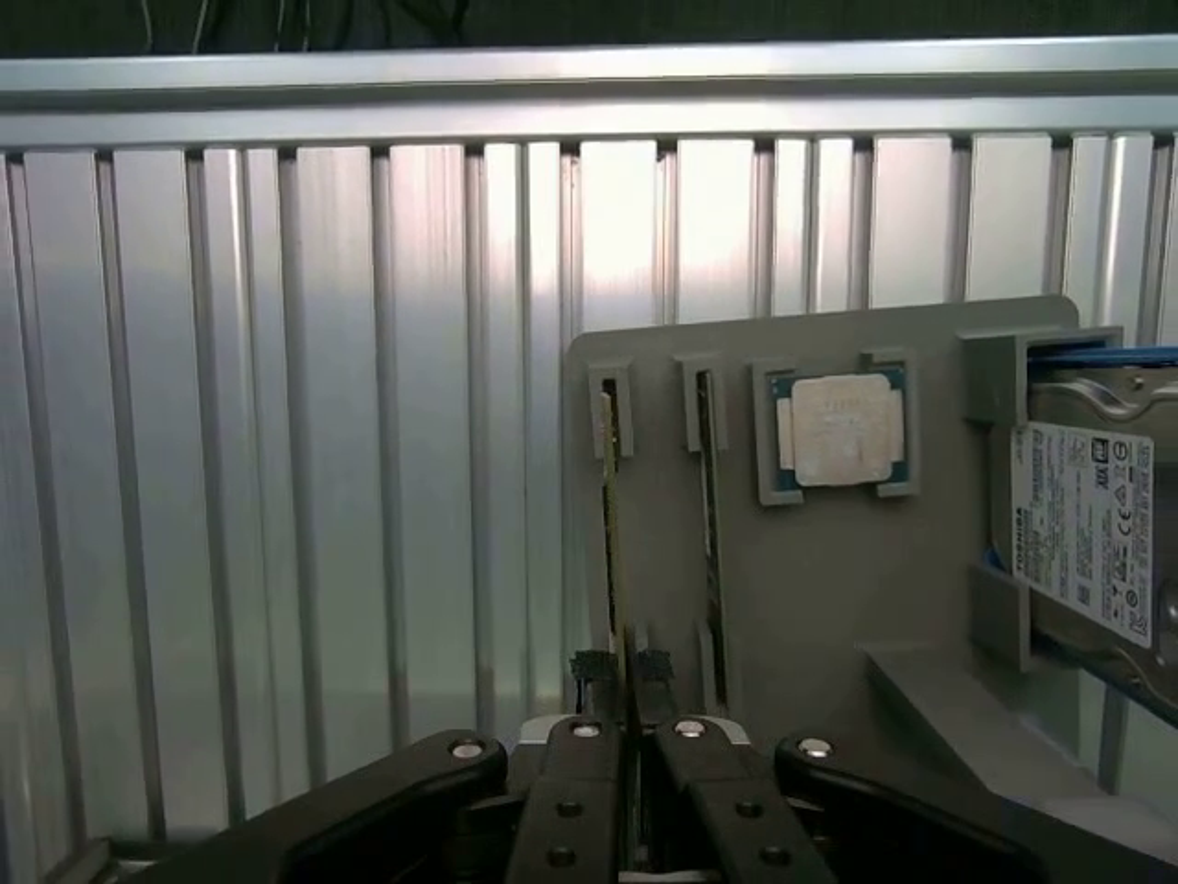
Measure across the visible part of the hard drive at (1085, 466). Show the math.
True size ≈ 10.8 cm
Edge pixels: (1085, 348), (1085, 667)
Size in the image = 667 − 348 = 319 px
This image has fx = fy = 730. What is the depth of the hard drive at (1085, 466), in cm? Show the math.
Depth = focal length × true size / size in the image = 730 × 10.8 / 319 = 24.7 cm
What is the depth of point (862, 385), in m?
0.28
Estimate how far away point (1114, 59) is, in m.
0.28
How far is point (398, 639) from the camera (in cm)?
32.5
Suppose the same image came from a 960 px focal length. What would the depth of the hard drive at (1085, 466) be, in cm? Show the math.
Depth = focal length × true size / size in the image = 960 × 10.8 / 319 = 32.5 cm
